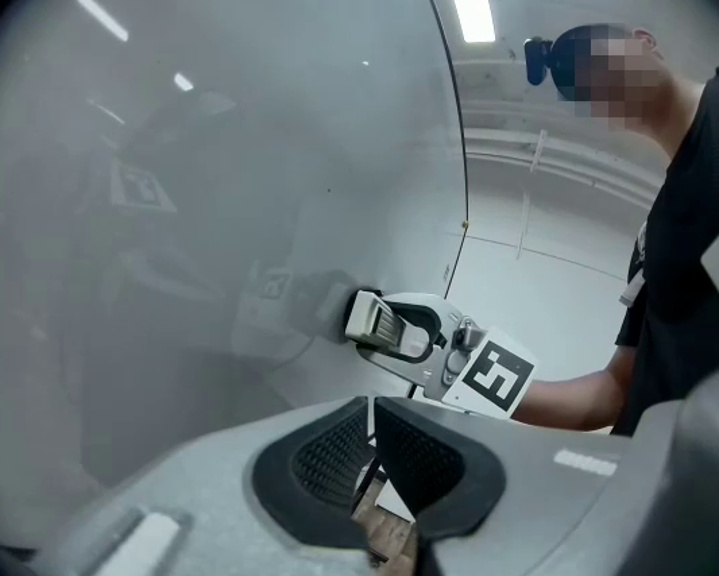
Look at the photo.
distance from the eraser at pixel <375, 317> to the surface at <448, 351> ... 9.3cm.
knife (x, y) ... No knife visible.
